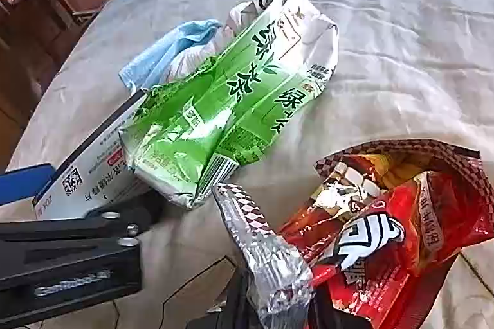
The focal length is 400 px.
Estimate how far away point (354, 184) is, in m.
0.14
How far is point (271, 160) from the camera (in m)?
0.19
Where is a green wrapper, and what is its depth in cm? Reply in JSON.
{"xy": [200, 126], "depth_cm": 17.2}
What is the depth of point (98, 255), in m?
0.12
